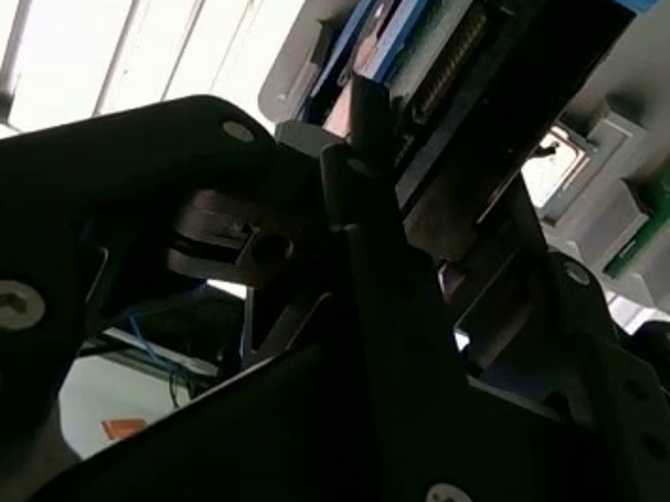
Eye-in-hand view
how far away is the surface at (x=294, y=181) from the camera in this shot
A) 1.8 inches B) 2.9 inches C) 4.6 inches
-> C) 4.6 inches
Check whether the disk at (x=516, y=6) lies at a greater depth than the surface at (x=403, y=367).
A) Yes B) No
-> A) Yes
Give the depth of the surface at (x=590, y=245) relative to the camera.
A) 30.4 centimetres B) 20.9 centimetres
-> A) 30.4 centimetres
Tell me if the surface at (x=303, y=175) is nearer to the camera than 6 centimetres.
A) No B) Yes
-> A) No
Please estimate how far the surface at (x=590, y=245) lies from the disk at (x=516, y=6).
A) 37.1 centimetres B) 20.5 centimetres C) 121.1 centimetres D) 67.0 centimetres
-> B) 20.5 centimetres
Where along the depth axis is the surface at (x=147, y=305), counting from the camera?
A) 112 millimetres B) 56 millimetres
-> A) 112 millimetres
